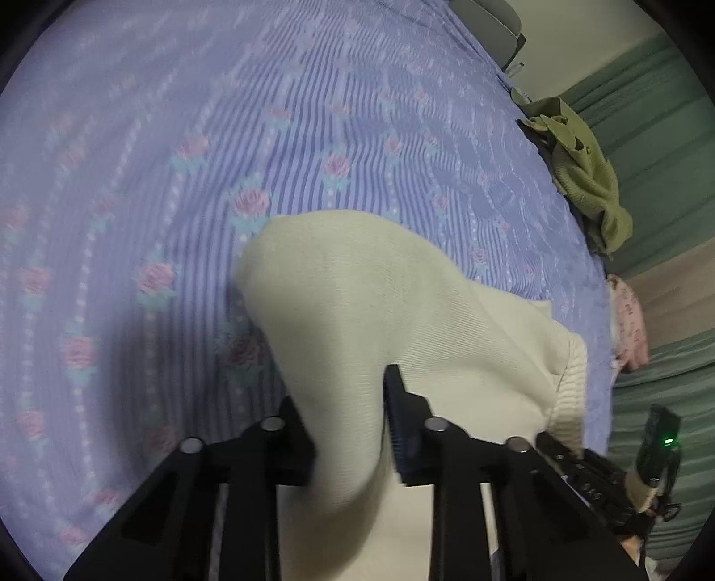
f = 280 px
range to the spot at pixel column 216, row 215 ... 13.9 cm
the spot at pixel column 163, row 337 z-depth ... 11.4 cm
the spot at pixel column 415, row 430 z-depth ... 7.8 cm
